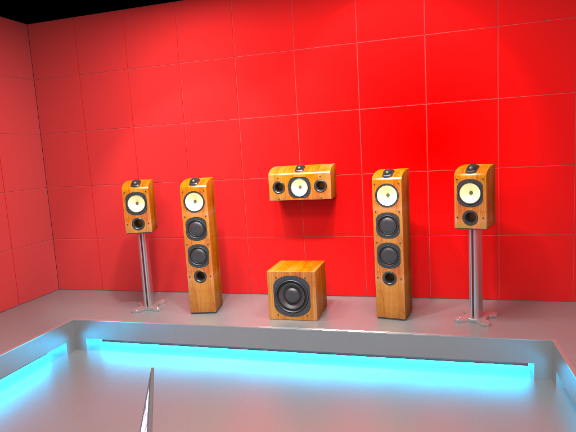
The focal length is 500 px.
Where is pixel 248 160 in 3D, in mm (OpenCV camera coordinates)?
(-332, -468, 4172)

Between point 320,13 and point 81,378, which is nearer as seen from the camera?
point 81,378

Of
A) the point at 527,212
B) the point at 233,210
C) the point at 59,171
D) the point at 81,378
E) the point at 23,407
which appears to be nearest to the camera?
the point at 23,407

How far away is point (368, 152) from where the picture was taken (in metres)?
3.90

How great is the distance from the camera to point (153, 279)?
15.0 feet

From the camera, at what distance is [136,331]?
377cm

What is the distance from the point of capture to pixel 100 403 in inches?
120

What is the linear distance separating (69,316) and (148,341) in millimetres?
760

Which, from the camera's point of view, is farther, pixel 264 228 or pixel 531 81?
pixel 264 228

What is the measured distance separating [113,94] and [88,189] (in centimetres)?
92

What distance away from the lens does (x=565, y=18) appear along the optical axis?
341 centimetres

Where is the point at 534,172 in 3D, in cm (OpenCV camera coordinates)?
(178, -31, 360)

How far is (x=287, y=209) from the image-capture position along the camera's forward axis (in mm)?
4141

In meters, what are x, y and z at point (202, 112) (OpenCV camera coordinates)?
(-0.72, -0.87, 4.22)

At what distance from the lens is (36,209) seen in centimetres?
463

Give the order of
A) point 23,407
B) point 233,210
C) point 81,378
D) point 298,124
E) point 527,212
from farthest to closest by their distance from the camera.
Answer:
point 233,210, point 298,124, point 527,212, point 81,378, point 23,407

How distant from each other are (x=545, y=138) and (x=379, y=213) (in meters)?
1.32

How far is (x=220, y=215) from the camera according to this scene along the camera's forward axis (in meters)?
4.31

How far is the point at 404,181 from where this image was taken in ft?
11.1

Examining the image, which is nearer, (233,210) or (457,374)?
(457,374)

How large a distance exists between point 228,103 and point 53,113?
1.75 m

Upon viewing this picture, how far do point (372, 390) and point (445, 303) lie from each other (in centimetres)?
110

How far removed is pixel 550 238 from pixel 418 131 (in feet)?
4.03
